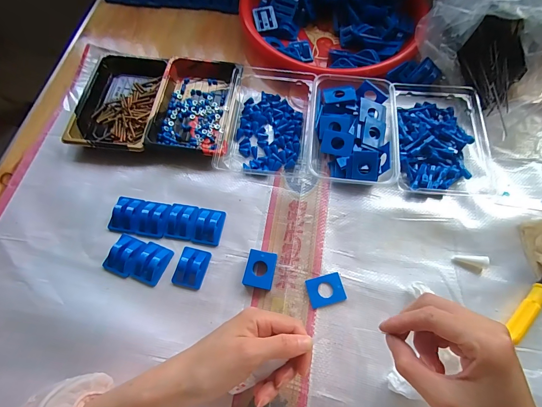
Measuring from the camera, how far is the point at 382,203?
0.38 m

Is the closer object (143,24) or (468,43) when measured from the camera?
(468,43)

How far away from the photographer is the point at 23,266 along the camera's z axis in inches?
14.09

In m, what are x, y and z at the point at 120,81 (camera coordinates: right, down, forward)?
(-0.230, -0.186, 0.473)

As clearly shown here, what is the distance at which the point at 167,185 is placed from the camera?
1.315 ft

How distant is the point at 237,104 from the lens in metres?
0.44

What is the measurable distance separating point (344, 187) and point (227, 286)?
195mm

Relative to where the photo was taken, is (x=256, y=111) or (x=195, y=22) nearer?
(x=256, y=111)

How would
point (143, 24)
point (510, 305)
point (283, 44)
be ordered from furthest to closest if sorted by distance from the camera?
1. point (143, 24)
2. point (283, 44)
3. point (510, 305)

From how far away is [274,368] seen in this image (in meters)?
0.28

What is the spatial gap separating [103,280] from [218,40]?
40.8 centimetres

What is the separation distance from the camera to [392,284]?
34.2 centimetres

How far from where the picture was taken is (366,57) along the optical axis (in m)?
0.45

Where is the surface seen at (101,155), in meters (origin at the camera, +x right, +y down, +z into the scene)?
(-0.230, -0.064, 0.418)

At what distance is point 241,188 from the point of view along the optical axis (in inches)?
15.68

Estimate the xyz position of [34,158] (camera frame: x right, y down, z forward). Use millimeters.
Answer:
(-321, -61, 422)

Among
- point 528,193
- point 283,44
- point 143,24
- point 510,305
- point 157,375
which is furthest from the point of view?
point 143,24

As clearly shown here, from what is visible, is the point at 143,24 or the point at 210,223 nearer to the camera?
the point at 210,223

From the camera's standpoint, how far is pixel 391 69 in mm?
436

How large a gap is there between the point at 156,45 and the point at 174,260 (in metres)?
0.37

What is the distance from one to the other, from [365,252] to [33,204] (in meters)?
0.42

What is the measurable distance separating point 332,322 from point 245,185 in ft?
0.66

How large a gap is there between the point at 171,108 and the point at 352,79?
26.5 cm
